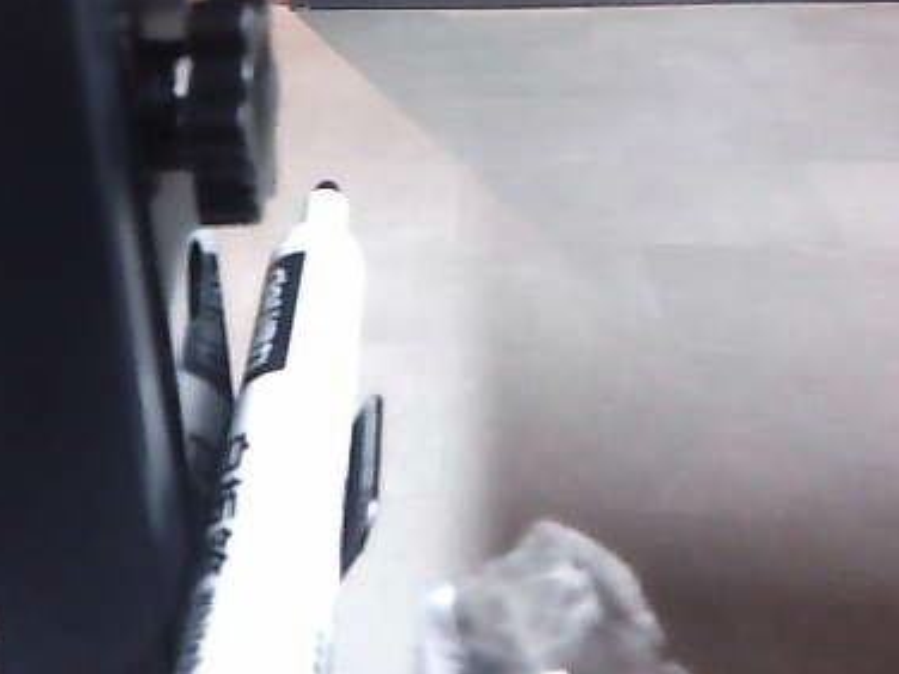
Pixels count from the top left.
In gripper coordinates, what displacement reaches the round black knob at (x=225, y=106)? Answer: 0.1 cm to the right, then 3.6 cm up, then 2.5 cm forward.
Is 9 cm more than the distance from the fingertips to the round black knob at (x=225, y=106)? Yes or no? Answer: Yes.
